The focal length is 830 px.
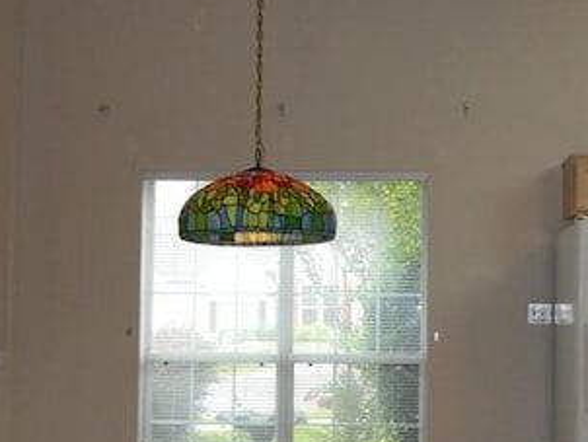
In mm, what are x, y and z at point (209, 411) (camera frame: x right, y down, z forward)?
(-481, 1097, 4738)

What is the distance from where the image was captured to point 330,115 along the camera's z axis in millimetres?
4700

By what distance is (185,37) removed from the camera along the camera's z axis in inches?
193

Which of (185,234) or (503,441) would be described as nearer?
(185,234)

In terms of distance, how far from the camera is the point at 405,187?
4662 millimetres

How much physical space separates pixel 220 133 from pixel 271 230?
2523 millimetres

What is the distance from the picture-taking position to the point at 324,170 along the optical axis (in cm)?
468

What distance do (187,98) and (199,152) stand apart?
32 centimetres

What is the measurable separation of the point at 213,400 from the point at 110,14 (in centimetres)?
229

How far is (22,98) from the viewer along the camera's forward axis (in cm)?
497

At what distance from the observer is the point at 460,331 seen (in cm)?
447

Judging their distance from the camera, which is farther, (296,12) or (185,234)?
(296,12)

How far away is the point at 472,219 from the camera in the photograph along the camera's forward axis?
14.8 ft

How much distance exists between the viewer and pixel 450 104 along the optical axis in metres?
4.61

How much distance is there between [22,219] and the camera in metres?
4.89

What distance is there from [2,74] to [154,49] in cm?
85

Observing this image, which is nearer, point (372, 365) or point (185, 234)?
point (185, 234)

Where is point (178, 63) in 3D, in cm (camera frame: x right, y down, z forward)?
(-65, -89, 488)

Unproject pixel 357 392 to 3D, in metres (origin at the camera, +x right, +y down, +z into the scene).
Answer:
(0.36, 0.97, 4.62)

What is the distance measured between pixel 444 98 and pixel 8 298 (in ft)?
8.81

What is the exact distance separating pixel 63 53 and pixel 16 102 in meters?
0.39
